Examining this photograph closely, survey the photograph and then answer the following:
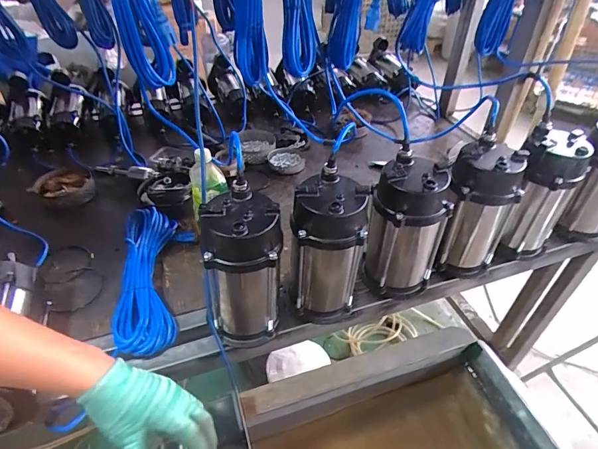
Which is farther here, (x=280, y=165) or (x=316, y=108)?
(x=316, y=108)

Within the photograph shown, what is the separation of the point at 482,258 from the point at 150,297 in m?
0.642

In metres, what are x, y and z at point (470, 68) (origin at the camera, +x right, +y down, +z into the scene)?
(0.524, -0.474, 1.182)

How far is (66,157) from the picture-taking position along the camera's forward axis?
110.4cm

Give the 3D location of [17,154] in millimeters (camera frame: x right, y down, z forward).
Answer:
(-798, -199, 1102)

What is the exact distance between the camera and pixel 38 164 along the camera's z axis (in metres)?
1.096

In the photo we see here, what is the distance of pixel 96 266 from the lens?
0.803 m

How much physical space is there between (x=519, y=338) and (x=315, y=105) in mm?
969

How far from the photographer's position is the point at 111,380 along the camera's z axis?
17.20 inches

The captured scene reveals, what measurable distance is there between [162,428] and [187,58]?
3.280 ft

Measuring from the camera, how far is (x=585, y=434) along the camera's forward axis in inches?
51.47

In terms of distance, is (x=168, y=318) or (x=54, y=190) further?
(x=54, y=190)

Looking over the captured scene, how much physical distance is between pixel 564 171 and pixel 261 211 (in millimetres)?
532

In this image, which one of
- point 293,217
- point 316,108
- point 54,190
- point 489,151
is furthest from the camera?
point 316,108

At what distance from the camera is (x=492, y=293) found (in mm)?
1539

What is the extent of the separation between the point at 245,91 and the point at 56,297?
0.816 metres

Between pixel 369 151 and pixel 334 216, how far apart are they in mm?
646

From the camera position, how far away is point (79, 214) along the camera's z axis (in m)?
0.939

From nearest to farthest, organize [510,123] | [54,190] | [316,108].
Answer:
[54,190]
[510,123]
[316,108]

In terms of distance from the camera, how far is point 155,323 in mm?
680

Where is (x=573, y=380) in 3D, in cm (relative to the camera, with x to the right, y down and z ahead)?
(99.6, 56.5, 141.0)

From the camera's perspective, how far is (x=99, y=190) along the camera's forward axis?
1016 mm

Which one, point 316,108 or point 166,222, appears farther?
point 316,108
